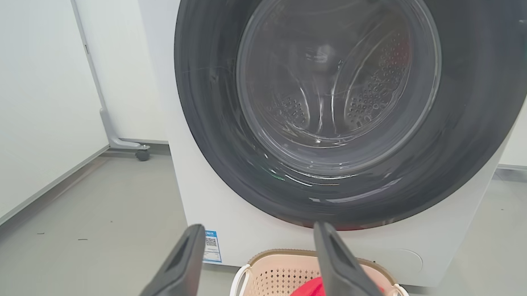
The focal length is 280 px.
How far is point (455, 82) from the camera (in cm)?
36.0
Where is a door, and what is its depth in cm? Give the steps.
Pixel: (476, 125)
Edge pixels: (182, 106), (521, 106)
Size in the image = 521 − 182 = 339 px
True size ≈ 45.8 cm
Depth = focal length × true size ÷ size in the image = 280 × 45.8 ÷ 339 = 37.8 cm
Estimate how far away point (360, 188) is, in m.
0.464
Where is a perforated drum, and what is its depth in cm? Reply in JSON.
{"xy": [368, 98], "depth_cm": 45.6}
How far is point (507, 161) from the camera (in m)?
0.985
